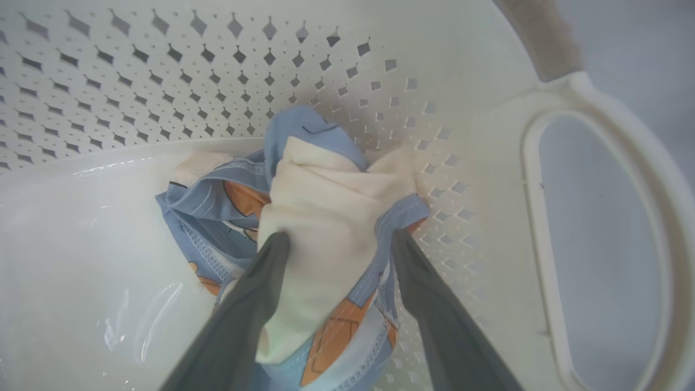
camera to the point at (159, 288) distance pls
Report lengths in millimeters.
208
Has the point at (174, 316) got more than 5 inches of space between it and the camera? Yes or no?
yes
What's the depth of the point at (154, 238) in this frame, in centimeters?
21.0
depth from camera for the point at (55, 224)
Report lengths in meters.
0.172
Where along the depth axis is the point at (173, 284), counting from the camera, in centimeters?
21.0
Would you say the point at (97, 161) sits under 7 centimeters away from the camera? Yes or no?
no
